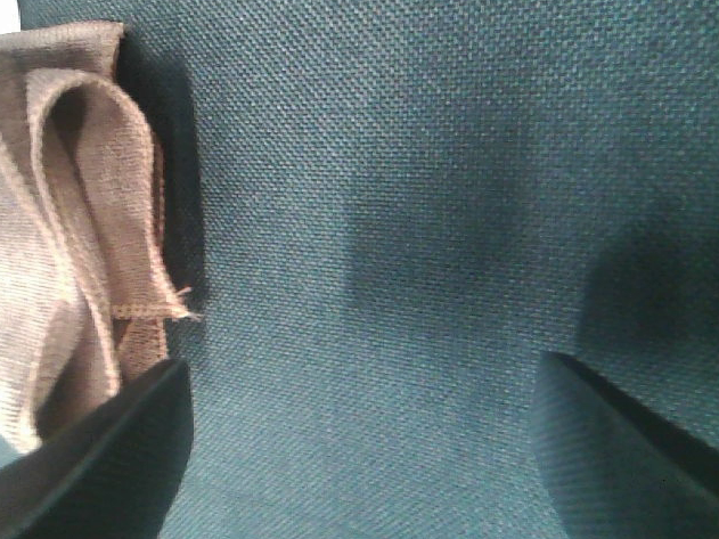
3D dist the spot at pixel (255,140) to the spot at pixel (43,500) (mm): 117
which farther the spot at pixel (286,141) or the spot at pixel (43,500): spot at pixel (286,141)
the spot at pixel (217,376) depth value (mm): 200
